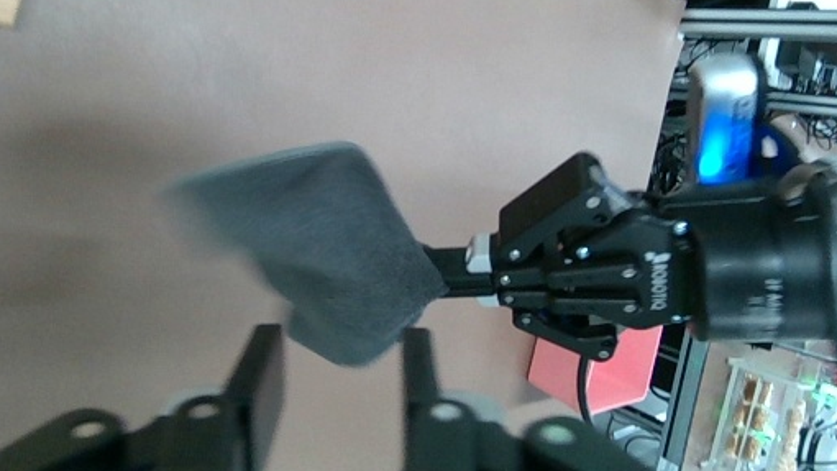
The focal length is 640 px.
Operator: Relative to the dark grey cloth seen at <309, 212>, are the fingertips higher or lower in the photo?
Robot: lower
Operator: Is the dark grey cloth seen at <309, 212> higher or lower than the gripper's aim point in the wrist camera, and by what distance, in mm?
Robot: up by 25 mm
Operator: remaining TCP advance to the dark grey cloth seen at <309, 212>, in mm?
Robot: roughly 109 mm
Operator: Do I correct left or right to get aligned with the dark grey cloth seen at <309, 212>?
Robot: left
